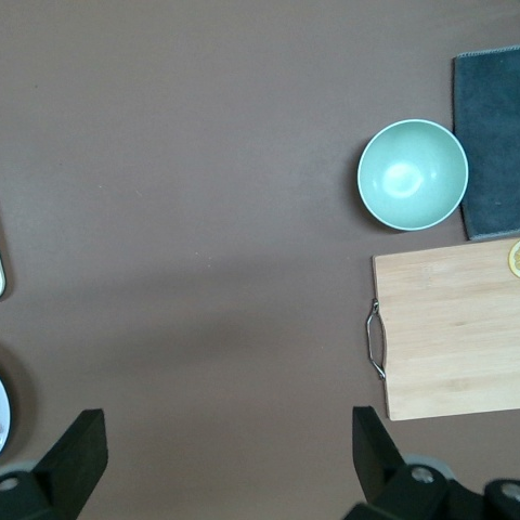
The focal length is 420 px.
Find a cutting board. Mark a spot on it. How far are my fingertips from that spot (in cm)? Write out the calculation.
Where the fingertips would meet: at (230, 414), depth ≈ 16.4 cm
Cutting board: at (473, 333), depth ≈ 56.8 cm
Ahead = object depth − fingertip depth = 56.8 − 16.4 = 40.4 cm
Right of the fingertips ≈ 30.5 cm
Down from the fingertips ≈ 3.8 cm
Total distance = √(ahead² + right² + down²) = √(40.4² + 30.5² + 3.8²) = 50.8 cm
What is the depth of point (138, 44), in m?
0.558
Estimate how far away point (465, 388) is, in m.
0.578
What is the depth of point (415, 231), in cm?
56.9
